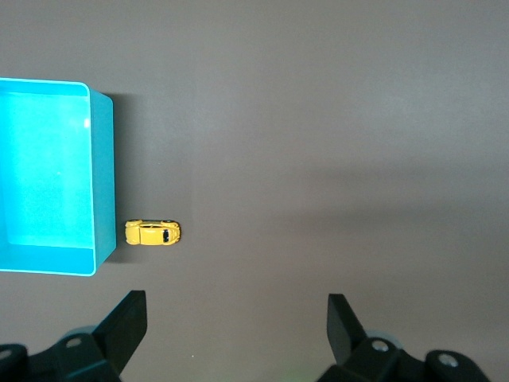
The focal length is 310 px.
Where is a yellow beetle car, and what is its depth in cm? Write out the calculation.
Pixel: (145, 232)
Edges: (126, 232), (180, 232)
Size in the image = 180 − 126 = 54 px
Actual size ≈ 10.4 cm
Distance from the camera = focal length × actual size ÷ size in the image = 310 × 10.4 ÷ 54 = 59.7 cm
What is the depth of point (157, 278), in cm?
63.4
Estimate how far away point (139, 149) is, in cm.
58.9
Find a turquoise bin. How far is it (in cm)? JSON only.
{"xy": [57, 182], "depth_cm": 60.1}
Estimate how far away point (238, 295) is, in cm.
64.0
